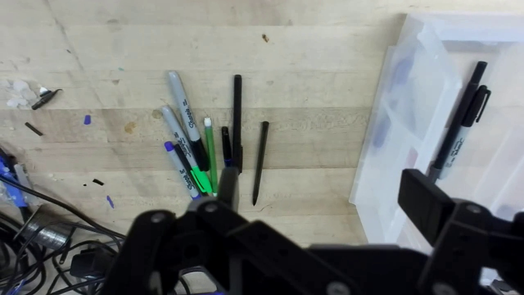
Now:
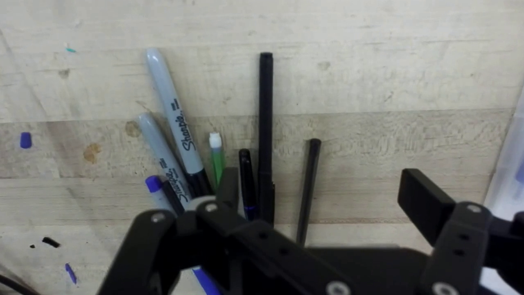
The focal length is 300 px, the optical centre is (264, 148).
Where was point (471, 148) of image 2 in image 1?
[351, 128]
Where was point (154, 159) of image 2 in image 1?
[169, 132]
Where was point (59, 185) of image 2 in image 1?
[106, 147]
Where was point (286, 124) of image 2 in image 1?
[249, 113]
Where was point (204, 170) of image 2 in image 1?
[200, 138]
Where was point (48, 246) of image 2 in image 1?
[96, 184]
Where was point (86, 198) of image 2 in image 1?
[124, 155]
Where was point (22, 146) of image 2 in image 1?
[84, 123]
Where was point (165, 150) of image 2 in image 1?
[177, 127]
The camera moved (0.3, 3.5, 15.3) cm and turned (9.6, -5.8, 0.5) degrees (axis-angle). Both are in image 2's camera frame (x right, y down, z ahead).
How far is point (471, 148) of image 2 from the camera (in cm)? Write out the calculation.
Match in image 1: (351, 128)
Lens distortion: small
Without the rotation = (351, 128) rotated by (-9.6, 5.8, -0.5) degrees = (385, 178)
Parallax in x = 385 − 471 = -86 px
Pixels from centre = 385 − 264 = 121 px
Depth = (focal length × move right − pixels from centre × move ahead) ÷ parallax = (300 × 0.3 − 121 × 15.3) ÷ (-86) = (90 − 1851.3) ÷ (-86) = -1761.3 ÷ (-86) = 20.5 cm
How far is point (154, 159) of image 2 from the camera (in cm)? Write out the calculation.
Match in image 1: (169, 132)
Lens distortion: small
Without the rotation = (169, 132) rotated by (-9.6, 5.8, -0.5) degrees = (201, 183)
Parallax in x = 201 − 154 = 47 px
Pixels from centre = 201 − 264 = -63 px
Depth = (focal length × move right − pixels from centre × move ahead) ÷ parallax = (300 × 0.3 − (-63) × 15.3) ÷ 47 = (90 − (-963.9)) ÷ 47 = 1053.9 ÷ 47 = 22.4 cm
